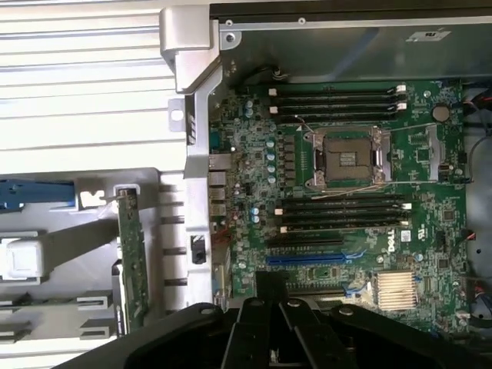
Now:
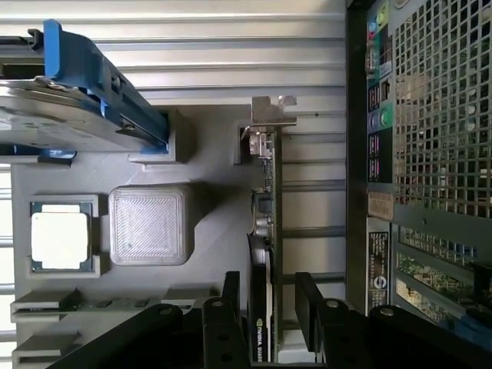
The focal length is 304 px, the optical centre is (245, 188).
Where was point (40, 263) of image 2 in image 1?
[1, 276]
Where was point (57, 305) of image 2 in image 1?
[10, 303]
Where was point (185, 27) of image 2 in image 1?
[94, 118]
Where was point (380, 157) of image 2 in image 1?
hidden
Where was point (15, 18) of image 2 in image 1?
out of view
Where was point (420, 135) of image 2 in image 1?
hidden
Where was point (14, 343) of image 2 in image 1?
out of view
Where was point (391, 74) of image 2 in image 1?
hidden
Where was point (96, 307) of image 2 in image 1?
[37, 304]
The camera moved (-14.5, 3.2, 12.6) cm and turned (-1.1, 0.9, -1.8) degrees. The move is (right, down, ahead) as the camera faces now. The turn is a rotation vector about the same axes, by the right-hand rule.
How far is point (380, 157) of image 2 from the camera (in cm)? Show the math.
Match in image 1: hidden, so can't triangulate
Estimated depth ≈ 21.5 cm
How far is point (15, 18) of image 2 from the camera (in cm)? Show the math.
Match in image 1: out of view, so can't triangulate
Estimated depth ≈ 24.5 cm
